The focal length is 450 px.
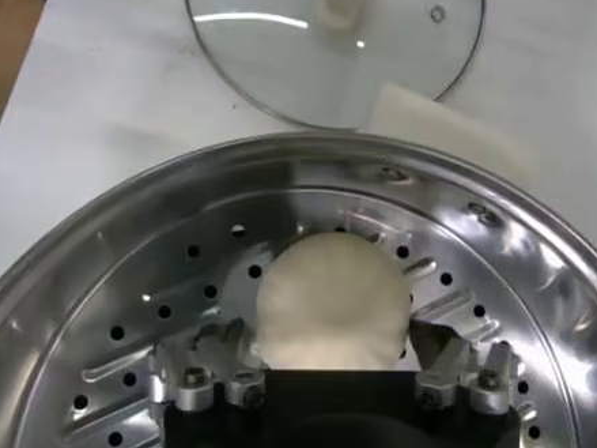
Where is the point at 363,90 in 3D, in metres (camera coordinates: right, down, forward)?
(0.060, -0.122, 0.406)

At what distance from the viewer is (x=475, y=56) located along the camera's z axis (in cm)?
42.1

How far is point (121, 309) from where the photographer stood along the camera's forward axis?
9.60 inches

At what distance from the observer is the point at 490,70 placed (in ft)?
1.380

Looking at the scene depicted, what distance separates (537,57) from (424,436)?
1.384 ft

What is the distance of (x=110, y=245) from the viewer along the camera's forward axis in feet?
0.783

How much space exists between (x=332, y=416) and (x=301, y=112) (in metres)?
0.305

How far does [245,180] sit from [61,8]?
0.289 metres

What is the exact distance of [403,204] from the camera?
24.4 cm

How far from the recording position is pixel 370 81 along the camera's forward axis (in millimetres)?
407

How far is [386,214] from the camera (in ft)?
0.806

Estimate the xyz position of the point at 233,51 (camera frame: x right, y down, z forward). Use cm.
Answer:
(-5.9, -15.5, 40.0)

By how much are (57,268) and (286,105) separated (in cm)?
24.1

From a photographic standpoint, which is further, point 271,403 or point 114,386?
point 114,386

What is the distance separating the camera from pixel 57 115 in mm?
384

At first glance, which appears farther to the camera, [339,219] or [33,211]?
[33,211]

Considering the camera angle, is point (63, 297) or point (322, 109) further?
point (322, 109)
